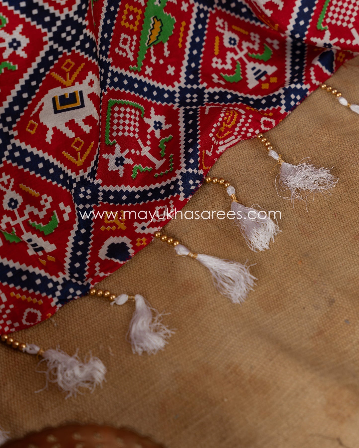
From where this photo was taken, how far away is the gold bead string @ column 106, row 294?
I'd estimate 43.6 cm.
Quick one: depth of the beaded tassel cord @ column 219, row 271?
The beaded tassel cord @ column 219, row 271 sits about 43.4 cm away.
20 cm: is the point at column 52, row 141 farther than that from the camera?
Yes.
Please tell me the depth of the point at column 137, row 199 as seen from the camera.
The point at column 137, row 199 sits about 47.0 cm away.
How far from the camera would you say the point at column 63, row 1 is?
Looks like 41.9 cm.
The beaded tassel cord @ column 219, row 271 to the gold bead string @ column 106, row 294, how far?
About 8.4 cm apart.
